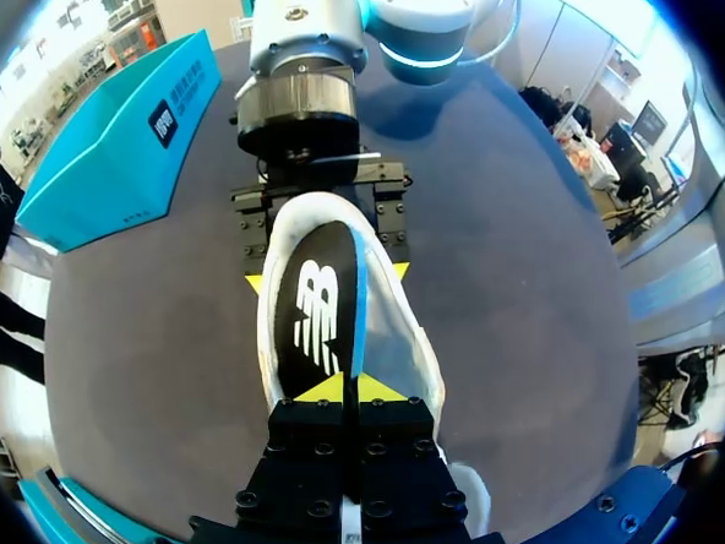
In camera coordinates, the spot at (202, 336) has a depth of 205 millimeters.
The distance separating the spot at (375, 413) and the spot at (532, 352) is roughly 220 millimeters.
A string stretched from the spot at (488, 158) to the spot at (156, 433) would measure 519 millimeters.
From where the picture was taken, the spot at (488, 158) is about 302 millimeters away.
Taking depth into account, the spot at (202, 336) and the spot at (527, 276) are 338 millimeters apart.
